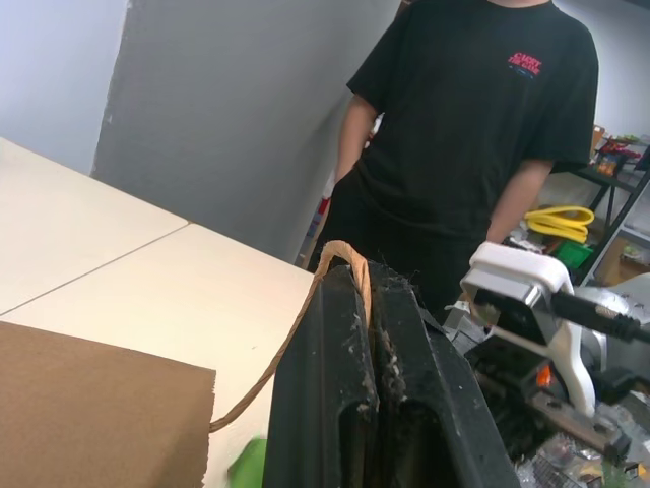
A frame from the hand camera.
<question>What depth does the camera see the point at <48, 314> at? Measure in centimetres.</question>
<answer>Depth: 34.1 centimetres.</answer>
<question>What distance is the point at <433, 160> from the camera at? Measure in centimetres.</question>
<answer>Estimated at 85.8 centimetres.</answer>
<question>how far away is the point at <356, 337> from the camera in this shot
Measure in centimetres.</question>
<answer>Around 6.5 centimetres.</answer>
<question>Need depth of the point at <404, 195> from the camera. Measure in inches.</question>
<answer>It's roughly 34.6 inches from the lens.</answer>
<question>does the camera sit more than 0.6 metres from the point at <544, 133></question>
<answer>yes</answer>
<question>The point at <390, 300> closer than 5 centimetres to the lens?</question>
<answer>no</answer>
